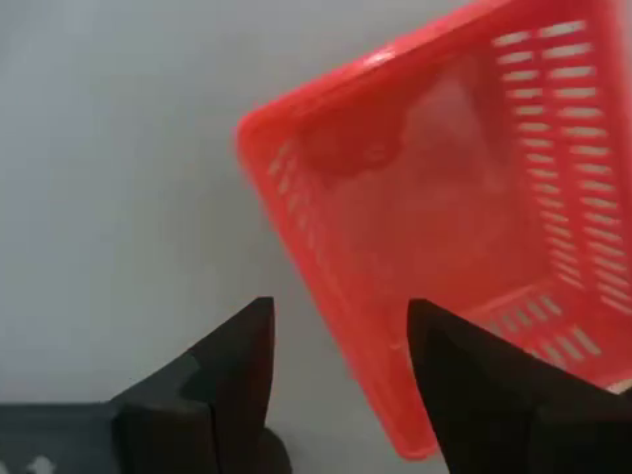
Q: quick q: pixel (52, 78) under 30 cm from the cam? Return a boolean.
A: True
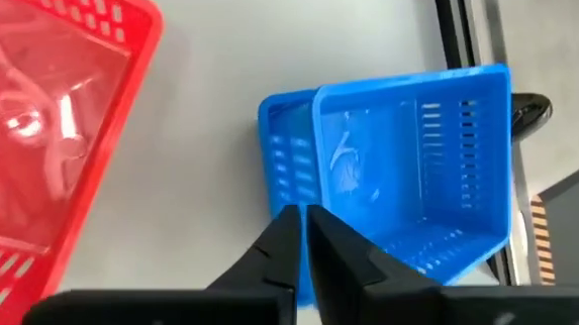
Q: quick q: pixel (72, 280) under 30 cm from the cam? Return a boolean.
A: True
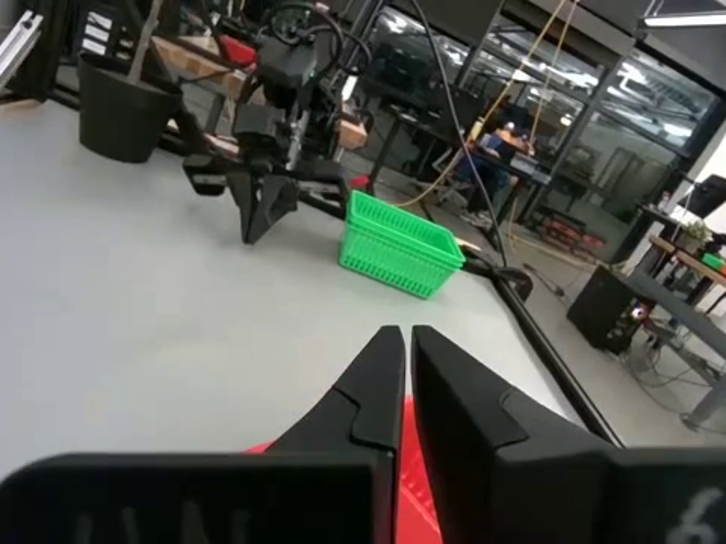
Q: quick q: pixel (29, 286) under 23 cm from the cam? Return a boolean.
A: False
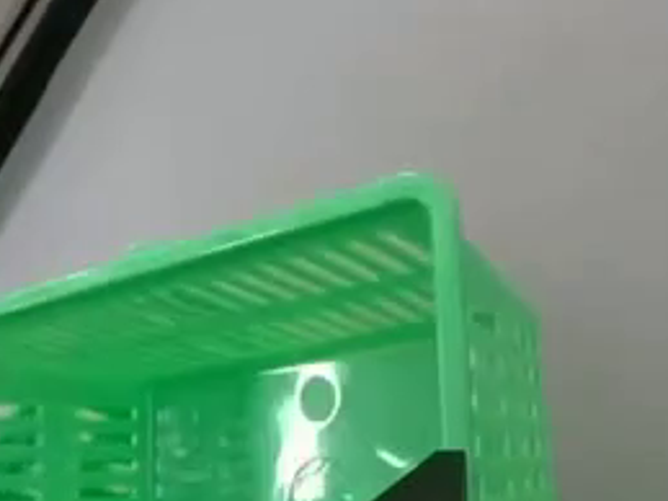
Q: quick q: pixel (323, 419) under 40 cm from the cam? Return a boolean.
A: True
